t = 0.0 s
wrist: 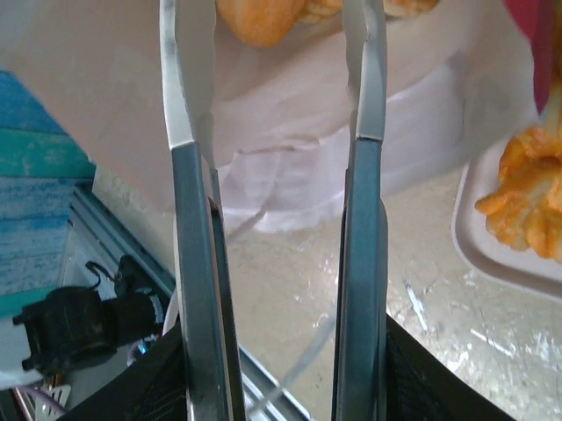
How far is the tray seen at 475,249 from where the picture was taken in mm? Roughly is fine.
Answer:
226 millimetres.
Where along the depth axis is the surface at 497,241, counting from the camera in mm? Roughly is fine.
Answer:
218 millimetres.
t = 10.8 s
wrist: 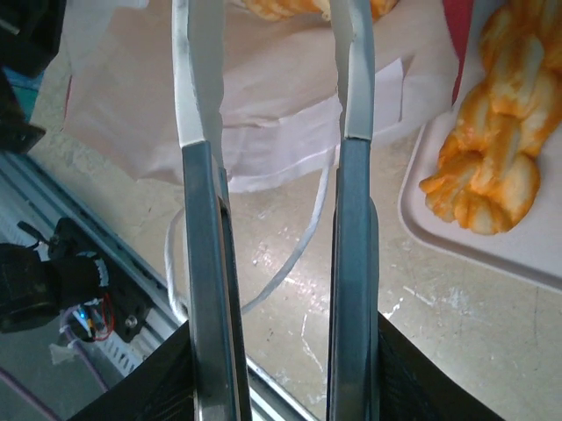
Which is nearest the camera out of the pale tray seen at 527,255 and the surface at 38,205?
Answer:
The pale tray seen at 527,255.
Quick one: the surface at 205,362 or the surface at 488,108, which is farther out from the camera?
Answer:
The surface at 488,108.
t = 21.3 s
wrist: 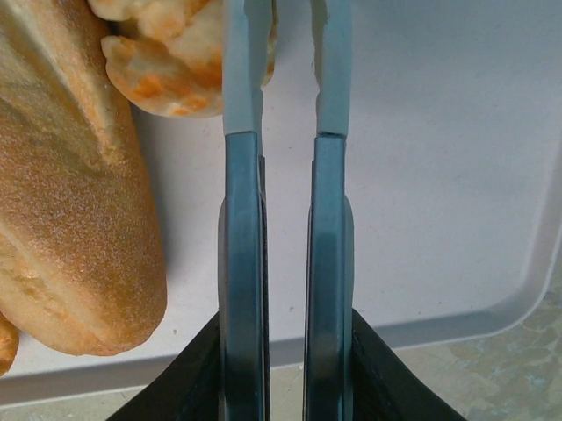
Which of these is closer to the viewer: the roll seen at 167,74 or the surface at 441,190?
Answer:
The roll seen at 167,74.
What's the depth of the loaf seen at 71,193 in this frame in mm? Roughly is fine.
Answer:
112 millimetres.
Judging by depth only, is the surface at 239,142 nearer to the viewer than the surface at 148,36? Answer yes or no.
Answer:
Yes.
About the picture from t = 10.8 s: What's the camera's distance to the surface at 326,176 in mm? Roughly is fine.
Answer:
308 millimetres.
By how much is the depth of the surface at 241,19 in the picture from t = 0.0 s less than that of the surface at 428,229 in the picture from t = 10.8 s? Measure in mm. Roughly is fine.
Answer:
66 millimetres.
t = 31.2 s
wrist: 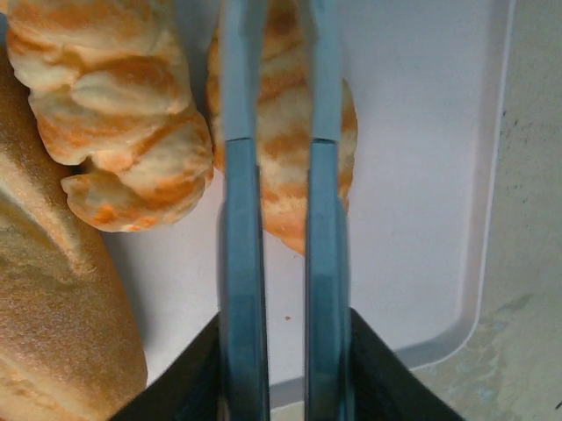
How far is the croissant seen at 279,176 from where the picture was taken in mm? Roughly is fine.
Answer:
141 millimetres.
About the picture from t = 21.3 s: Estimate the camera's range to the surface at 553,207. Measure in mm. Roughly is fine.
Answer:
195 millimetres.
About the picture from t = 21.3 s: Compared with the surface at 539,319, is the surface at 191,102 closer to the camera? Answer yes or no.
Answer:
Yes.
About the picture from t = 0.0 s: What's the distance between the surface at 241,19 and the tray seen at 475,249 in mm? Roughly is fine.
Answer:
212 millimetres.
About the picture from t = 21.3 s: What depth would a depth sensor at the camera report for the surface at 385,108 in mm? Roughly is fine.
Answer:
164 millimetres.
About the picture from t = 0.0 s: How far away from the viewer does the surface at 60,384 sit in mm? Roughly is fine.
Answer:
650 millimetres.
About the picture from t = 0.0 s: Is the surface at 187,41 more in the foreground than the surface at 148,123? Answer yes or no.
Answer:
Yes.
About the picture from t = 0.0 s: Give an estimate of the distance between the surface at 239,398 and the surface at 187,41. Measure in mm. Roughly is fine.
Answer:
86 millimetres.
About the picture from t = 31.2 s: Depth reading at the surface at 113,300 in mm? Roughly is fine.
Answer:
154 millimetres.
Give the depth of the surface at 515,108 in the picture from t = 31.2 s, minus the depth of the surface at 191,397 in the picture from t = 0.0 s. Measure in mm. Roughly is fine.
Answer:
142 millimetres.
